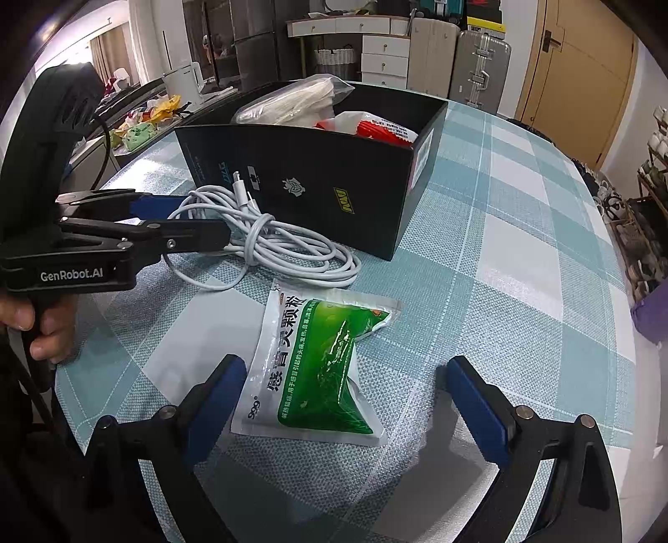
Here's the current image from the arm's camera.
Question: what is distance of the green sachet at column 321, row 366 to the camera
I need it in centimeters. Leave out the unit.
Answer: 10.1

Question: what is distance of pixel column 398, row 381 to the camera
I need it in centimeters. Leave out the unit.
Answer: 11.4

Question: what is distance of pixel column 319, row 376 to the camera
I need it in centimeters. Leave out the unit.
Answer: 10.0

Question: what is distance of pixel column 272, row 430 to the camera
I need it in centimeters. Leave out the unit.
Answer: 10.0

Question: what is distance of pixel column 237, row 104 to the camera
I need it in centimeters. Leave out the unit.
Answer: 16.8

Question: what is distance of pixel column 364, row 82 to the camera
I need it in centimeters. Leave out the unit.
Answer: 143.6

